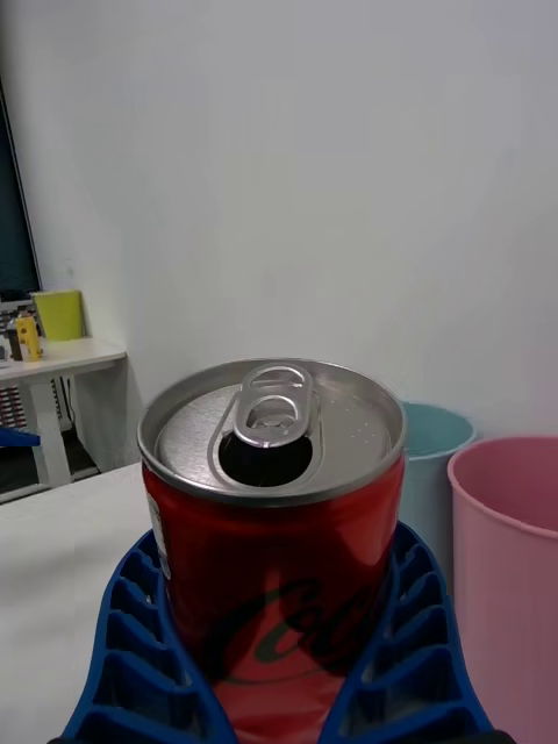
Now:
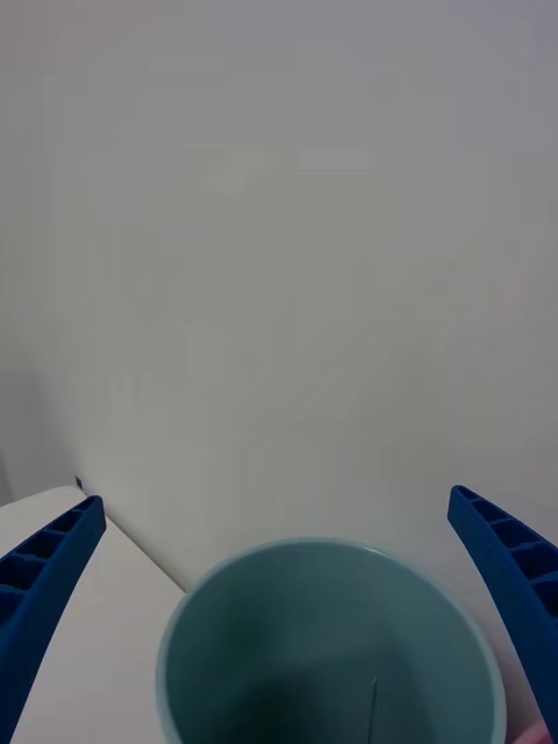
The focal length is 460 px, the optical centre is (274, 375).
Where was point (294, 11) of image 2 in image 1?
[362, 120]
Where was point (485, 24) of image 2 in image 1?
[450, 126]
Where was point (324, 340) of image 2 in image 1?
[389, 292]
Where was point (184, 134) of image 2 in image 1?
[301, 187]
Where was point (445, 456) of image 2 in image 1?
[457, 342]
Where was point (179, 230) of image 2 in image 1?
[300, 244]
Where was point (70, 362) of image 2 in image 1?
[218, 347]
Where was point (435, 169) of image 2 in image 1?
[436, 193]
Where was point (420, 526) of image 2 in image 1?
[448, 388]
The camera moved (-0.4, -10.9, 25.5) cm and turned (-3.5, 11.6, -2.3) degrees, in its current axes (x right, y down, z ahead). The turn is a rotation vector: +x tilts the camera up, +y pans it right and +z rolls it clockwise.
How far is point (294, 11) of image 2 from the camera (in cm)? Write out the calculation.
Same point in image 1: (362, 120)
Lens distortion: too large to triangulate
Estimated depth ~ 28.3 cm
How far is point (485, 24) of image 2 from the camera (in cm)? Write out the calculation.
Same point in image 1: (450, 126)
Lens distortion: too large to triangulate
Estimated depth ~ 21.0 cm
